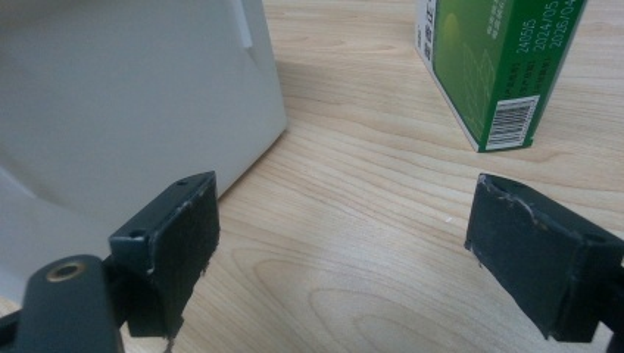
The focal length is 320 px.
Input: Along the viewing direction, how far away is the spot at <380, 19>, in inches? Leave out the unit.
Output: 13.0
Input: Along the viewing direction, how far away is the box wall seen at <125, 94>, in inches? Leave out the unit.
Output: 4.4
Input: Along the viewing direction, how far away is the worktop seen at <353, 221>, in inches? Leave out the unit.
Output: 6.1
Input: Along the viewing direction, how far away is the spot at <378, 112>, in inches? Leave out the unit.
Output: 8.5
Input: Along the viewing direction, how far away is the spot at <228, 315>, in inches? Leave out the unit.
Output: 5.2
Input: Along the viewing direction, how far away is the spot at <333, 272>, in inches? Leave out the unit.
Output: 5.4
